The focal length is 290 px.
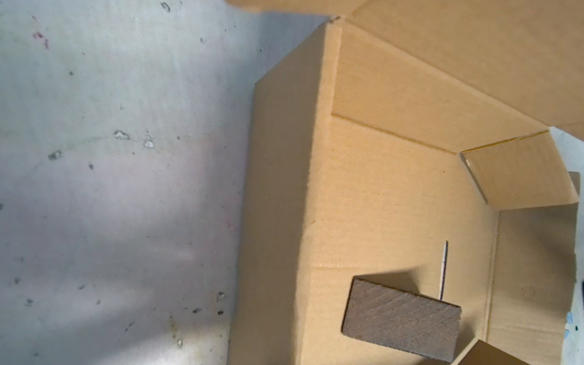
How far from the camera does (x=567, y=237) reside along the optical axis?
200mm

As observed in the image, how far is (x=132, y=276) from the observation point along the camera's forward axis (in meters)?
0.10

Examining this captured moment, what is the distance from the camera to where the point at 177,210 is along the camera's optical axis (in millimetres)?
112

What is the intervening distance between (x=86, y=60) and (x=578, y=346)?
0.50m

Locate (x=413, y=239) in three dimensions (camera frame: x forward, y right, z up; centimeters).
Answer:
(17.9, 7.3, -3.3)

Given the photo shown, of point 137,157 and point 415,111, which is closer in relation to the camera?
point 137,157

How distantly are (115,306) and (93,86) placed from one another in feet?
0.24

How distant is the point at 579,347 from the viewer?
0.33 meters

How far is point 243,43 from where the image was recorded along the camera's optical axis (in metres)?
0.13

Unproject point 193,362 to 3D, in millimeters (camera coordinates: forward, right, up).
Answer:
(112, -41, -70)

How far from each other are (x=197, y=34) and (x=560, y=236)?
24.7 centimetres

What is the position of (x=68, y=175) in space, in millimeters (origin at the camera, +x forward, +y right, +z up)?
(95, -76, 2)

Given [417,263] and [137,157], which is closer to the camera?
[137,157]

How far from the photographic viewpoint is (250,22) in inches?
5.16

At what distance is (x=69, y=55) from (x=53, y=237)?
0.06m

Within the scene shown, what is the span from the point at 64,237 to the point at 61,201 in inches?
0.45

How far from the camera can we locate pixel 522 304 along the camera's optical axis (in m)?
0.21

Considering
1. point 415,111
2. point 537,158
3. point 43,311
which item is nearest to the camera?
point 43,311

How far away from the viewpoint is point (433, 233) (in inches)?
7.44

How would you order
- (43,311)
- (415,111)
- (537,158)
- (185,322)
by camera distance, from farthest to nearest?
1. (537,158)
2. (415,111)
3. (185,322)
4. (43,311)

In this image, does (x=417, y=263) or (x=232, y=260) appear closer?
(x=232, y=260)

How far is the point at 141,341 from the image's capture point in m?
0.10

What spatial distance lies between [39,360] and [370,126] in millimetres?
164
